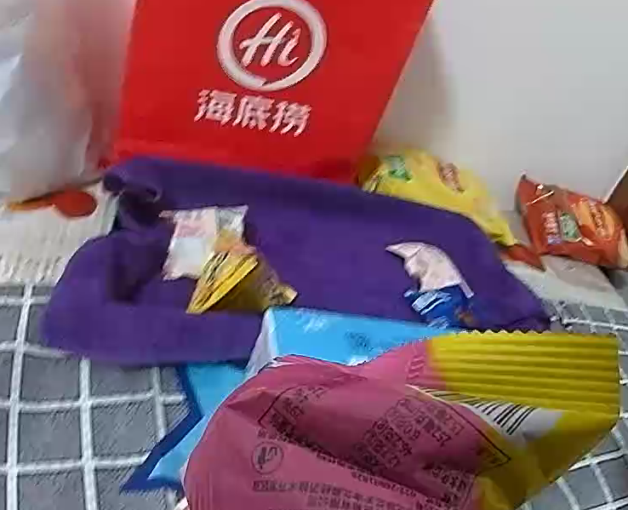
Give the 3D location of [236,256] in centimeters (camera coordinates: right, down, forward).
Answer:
(-4.7, 0.0, 31.6)

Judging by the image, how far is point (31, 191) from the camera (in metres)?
0.407

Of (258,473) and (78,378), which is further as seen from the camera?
(78,378)

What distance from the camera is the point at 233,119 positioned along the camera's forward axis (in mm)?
444

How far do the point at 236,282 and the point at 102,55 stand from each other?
0.312m

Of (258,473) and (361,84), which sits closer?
(258,473)

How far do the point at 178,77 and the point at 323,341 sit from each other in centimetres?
27.0

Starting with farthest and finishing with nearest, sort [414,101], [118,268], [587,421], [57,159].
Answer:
[414,101], [57,159], [118,268], [587,421]

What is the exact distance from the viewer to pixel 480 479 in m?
0.085

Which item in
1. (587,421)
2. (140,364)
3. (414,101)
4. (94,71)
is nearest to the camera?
(587,421)

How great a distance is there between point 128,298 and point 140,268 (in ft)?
0.082

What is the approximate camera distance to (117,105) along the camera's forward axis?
1.504ft

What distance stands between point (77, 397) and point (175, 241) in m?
0.143

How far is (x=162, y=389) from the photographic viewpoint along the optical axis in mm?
287

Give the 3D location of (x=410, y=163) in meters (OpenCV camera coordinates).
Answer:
(0.101, -0.101, 0.559)

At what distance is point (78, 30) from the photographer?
16.47 inches

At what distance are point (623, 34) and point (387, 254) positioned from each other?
0.449 meters

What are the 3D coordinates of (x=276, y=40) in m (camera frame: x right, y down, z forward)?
(-0.033, -0.179, 0.408)

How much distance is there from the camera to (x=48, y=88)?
36.4cm

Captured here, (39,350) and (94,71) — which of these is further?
(94,71)

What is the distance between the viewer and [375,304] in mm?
405

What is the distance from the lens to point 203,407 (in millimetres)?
286

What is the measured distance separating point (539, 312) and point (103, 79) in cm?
44.9
